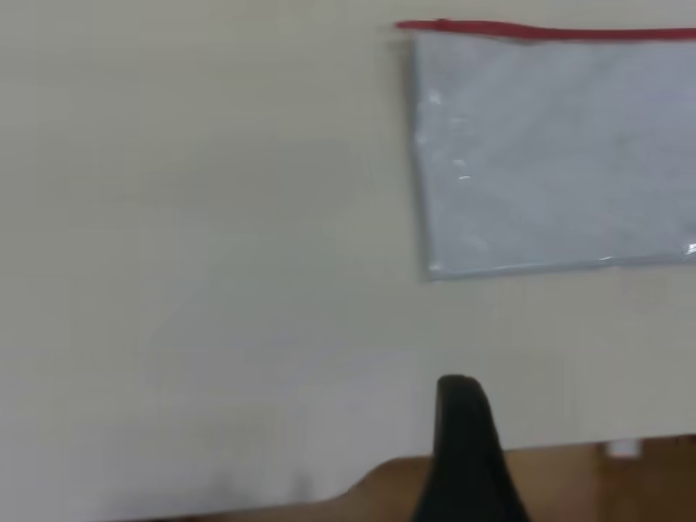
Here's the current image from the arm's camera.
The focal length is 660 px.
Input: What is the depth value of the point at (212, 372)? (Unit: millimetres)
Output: around 491 millimetres
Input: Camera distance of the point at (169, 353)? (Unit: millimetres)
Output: around 490 millimetres
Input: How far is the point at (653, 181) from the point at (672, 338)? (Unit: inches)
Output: around 5.5 inches
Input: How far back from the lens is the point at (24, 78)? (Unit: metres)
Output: around 0.531 metres
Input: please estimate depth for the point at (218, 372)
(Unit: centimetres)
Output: around 49.2 centimetres
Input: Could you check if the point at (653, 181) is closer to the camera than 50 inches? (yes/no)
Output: yes
